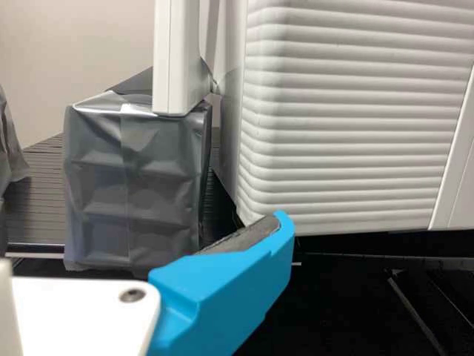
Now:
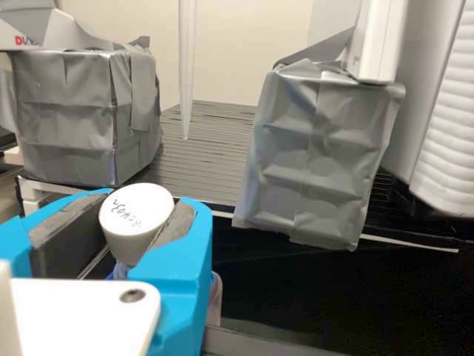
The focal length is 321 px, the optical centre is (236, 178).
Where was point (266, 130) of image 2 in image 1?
[76, 167]
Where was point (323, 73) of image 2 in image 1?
[123, 105]
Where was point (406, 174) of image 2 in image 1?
[234, 197]
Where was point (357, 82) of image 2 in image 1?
[156, 114]
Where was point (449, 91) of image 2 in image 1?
[246, 119]
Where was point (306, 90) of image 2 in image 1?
[107, 123]
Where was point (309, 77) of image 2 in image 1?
[109, 110]
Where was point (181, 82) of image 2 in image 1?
out of view
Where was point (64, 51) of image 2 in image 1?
out of view
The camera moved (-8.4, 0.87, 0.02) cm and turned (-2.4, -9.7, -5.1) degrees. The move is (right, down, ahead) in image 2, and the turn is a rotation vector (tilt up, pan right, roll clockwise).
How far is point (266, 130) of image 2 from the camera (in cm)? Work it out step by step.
Same point in image 1: (76, 167)
Lens distortion: small
With the camera's turn undone = (76, 167) rotated by (2.4, 9.7, 5.1) degrees = (141, 144)
Shift in x = 141 - 266 = -125 px
Pixels from centre = 141 - 236 = -95 px
Depth = (focal length × move right - pixels from centre × move ahead) / shift = (321 × (-8.4) - (-95) × 0.02) / (-125) = (-2696.4 - (-1.9)) / (-125) = -2694.5 / (-125) = 21.6 cm
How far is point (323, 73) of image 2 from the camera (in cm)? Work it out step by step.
Same point in image 1: (123, 105)
Lens distortion: small
With the camera's turn undone = (123, 105) rotated by (2.4, 9.7, 5.1) degrees = (187, 87)
Shift in x = 187 - 323 = -136 px
Pixels from centre = 187 - 236 = -49 px
Depth = (focal length × move right - pixels from centre × move ahead) / shift = (321 × (-8.4) - (-49) × 0.02) / (-136) = (-2696.4 - (-0.98)) / (-136) = -2695.42 / (-136) = 19.8 cm
